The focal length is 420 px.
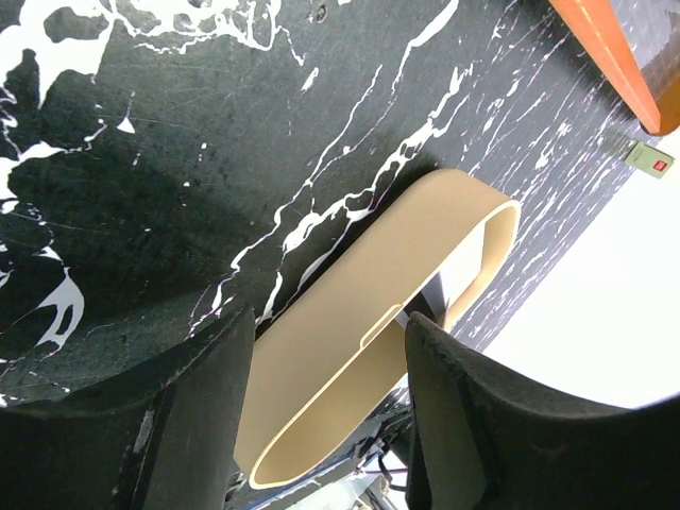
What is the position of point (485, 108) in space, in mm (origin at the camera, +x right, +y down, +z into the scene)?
(80, -78, 216)

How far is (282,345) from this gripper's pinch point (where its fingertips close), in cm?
4.4

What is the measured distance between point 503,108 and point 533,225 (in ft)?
0.880

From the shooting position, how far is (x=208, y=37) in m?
0.099

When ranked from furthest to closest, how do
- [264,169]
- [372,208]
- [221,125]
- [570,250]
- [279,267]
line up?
[570,250], [372,208], [279,267], [264,169], [221,125]

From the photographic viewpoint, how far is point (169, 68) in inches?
3.83

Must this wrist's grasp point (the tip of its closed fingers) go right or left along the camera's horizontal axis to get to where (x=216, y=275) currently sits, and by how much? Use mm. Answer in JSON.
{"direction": "left", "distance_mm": 41}

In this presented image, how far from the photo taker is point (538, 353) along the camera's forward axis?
81.6 cm

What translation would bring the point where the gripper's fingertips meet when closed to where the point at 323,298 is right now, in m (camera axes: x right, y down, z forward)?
(-0.002, -0.001, 0.037)

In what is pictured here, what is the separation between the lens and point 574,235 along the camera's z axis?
28.29 inches

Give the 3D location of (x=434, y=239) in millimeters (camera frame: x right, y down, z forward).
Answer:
(44, -8, 182)

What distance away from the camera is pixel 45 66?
0.081 meters

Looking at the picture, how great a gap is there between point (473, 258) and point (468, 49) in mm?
109

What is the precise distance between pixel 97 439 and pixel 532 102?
280 mm

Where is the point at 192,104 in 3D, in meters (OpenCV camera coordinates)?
(-0.036, -0.040, 0.107)

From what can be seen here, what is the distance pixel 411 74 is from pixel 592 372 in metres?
0.811

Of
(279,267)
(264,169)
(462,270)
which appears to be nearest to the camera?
(264,169)

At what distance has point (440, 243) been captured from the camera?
0.181 m

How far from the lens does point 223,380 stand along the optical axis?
0.345 feet

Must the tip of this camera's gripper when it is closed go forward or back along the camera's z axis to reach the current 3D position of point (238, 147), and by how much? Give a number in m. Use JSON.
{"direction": "back", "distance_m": 0.025}

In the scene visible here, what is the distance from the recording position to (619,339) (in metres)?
0.755

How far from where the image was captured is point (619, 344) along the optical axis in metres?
0.754

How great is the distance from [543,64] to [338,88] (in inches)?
6.22

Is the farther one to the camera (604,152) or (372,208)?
(604,152)

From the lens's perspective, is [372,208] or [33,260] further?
[372,208]

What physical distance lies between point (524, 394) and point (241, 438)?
0.453 ft
